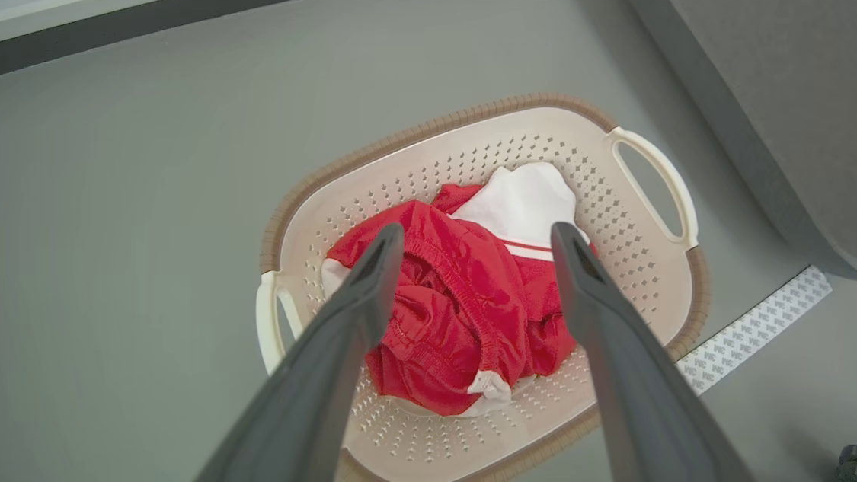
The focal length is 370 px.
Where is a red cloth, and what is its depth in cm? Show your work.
Location: (477, 317)
Edges: (412, 201), (483, 371)
Size in pixels = sqrt((483 - 412)^2 + (371 - 201)^2) = 184 px
Actual size ≈ 16.5 cm
Distance from the camera = focal length * actual size / size in pixels = 370 * 16.5 / 184 = 33.2 cm
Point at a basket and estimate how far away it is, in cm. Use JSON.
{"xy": [406, 445], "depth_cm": 28.0}
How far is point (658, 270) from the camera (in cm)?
32.3
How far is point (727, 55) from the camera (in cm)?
40.2
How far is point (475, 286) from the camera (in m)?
0.324
